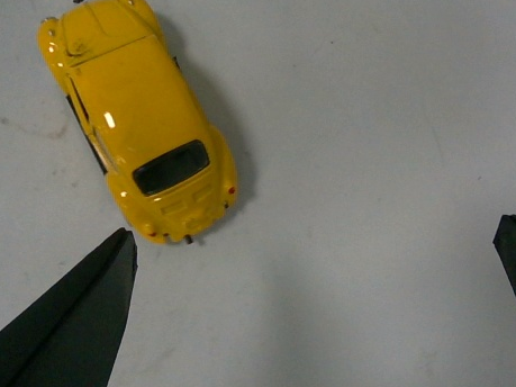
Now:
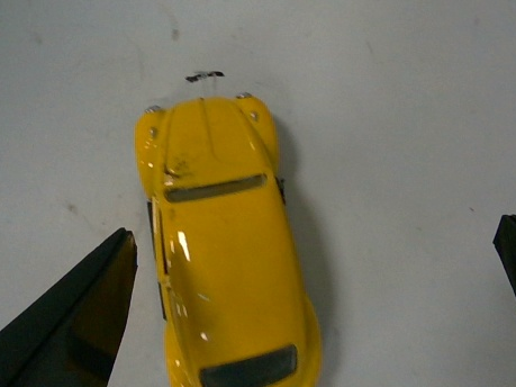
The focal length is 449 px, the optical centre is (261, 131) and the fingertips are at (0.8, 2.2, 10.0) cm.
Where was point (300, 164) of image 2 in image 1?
[186, 42]
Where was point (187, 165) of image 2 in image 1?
[85, 46]
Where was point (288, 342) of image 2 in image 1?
[194, 138]
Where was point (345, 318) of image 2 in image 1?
[252, 143]
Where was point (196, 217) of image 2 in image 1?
[97, 68]
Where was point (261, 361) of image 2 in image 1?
[178, 158]
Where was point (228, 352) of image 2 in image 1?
[149, 153]
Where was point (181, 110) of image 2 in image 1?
[70, 12]
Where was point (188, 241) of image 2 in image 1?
[96, 86]
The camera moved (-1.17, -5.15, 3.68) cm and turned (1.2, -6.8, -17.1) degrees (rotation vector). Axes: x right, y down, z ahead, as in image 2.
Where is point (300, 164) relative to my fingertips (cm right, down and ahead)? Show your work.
Same point in image 1: (186, 42)
Lens distortion: small
Without the rotation = (186, 42) rotated by (-1.2, 6.8, 17.1) degrees = (267, 42)
Shift in y = 42 - 164 = -122 px
Pixels from centre = 42 - 131 = -89 px
Depth = (focal length · move down - pixels from centre · move ahead) / shift = (449 · (-5.15) - (-89) · 3.68) / (-122) = (-2312.35 - (-327.52)) / (-122) = -1984.83 / (-122) = 16.3 cm
Right of the camera = (x - centre x) · depth / focal length = (300 - 261) · 16.3 / 449 = 1.4 cm
Down from the camera = (y - centre y) · depth / focal length = (164 - 131) · 16.3 / 449 = 1.2 cm
Offset = (right, down, depth) - fingertips = (1.4, 1.2, 16.3) - (0.8, 2.2, 10.0) = (0.6, -1.0, 6.3) cm
If I closed now, would that point be between the fingertips? no
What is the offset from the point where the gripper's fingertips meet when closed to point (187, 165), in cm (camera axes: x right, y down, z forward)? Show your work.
Same point in image 1: (85, 46)
Lens distortion: small
Without the rotation = (85, 46) rotated by (-1.2, 6.8, 17.1) degrees = (174, 20)
Shift in y = 20 - 165 = -145 px
Pixels from centre = 20 - 131 = -111 px
Depth = (focal length · move down - pixels from centre · move ahead) / shift = (449 · (-5.15) - (-111) · 3.68) / (-145) = (-2312.35 - (-408.48)) / (-145) = -1903.87 / (-145) = 13.1 cm
Right of the camera = (x - centre x) · depth / focal length = (187 - 261) · 13.1 / 449 = -2.2 cm
Down from the camera = (y - centre y) · depth / focal length = (165 - 131) · 13.1 / 449 = 1.0 cm
Offset = (right, down, depth) - fingertips = (-2.2, 1.0, 13.1) - (0.8, 2.2, 10.0) = (-3.0, -1.2, 3.1) cm
If I closed now, would that point be between the fingertips? no
